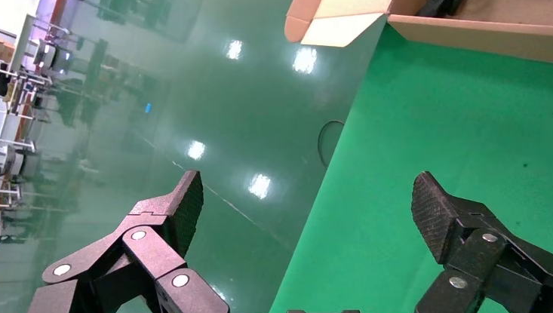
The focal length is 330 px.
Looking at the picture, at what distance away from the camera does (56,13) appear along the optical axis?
493.4cm

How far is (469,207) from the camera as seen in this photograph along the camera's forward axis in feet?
0.40

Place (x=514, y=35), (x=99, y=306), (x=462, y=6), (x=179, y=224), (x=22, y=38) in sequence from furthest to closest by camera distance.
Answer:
1. (x=22, y=38)
2. (x=462, y=6)
3. (x=514, y=35)
4. (x=179, y=224)
5. (x=99, y=306)

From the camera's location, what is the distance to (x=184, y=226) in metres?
0.13

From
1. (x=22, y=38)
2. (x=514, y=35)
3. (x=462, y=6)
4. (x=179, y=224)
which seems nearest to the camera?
(x=179, y=224)

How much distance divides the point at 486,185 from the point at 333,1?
1.039ft

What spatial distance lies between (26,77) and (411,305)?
6015 millimetres

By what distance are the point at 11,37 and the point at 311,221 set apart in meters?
6.00

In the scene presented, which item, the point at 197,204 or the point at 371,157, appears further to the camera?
the point at 371,157

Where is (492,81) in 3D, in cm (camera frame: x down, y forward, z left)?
(-7.1, 30.2, -20.4)

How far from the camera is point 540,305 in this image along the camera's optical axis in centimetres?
9.1

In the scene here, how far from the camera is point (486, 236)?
0.10 m

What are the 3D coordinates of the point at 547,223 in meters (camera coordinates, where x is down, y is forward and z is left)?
(0.054, 0.253, -0.218)

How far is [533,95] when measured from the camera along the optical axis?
27.8cm

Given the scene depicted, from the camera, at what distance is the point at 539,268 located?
9.0cm

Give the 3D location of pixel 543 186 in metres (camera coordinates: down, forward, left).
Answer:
(0.025, 0.260, -0.220)

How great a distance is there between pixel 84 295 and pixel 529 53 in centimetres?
35.1

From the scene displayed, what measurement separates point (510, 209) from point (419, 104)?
0.443 ft

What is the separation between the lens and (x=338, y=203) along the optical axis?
392 mm

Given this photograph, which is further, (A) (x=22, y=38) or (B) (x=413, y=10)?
(A) (x=22, y=38)

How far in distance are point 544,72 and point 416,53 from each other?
122mm

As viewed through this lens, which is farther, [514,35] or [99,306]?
[514,35]

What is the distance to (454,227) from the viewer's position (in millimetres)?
116
